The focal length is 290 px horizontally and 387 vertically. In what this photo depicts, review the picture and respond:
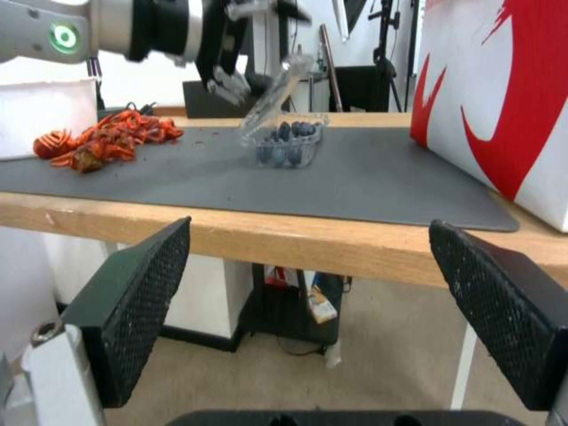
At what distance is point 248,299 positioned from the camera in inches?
53.58

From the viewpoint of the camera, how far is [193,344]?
4.110 feet

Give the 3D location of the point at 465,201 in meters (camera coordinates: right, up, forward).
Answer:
(0.160, 0.009, 0.255)

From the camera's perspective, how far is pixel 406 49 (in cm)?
227.0

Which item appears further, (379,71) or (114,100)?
(379,71)

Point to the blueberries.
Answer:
(290, 139)

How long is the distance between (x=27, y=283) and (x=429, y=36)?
65.58 inches

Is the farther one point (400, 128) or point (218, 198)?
point (400, 128)

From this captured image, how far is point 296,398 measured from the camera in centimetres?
103.2

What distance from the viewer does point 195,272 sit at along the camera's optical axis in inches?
45.54

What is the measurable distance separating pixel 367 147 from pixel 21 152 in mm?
551

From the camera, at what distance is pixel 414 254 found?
194 mm

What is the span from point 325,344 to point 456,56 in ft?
3.282

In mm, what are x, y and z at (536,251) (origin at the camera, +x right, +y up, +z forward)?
(160, -18, 183)

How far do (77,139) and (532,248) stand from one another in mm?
589

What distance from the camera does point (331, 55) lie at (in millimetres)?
2546

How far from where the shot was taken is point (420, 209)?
24.3 centimetres

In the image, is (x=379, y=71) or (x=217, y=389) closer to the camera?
(x=217, y=389)
